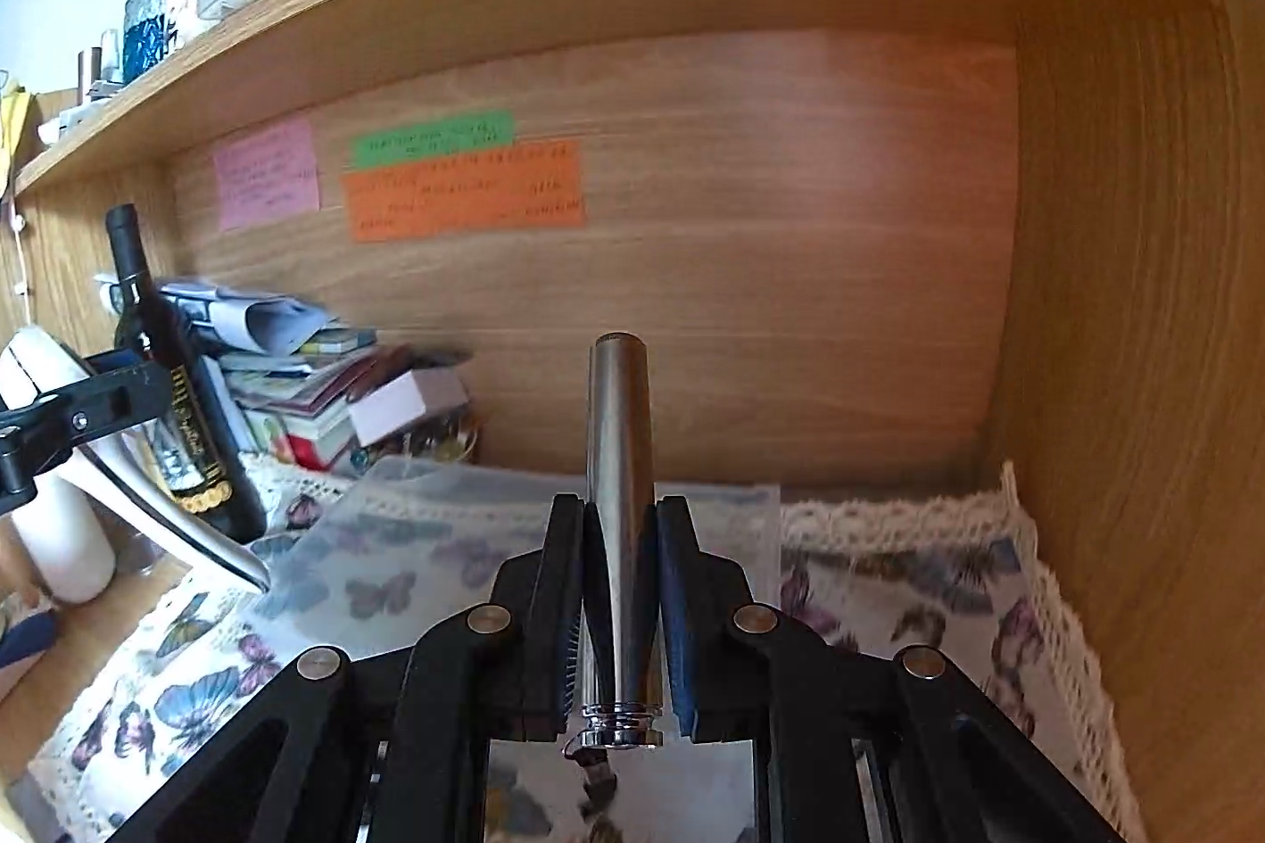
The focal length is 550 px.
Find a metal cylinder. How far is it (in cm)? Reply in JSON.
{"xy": [620, 661], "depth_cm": 9.5}
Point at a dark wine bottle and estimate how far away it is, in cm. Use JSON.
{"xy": [199, 464], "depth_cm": 32.7}
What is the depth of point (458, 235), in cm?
40.2
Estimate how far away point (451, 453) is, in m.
0.402
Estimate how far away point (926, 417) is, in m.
0.378
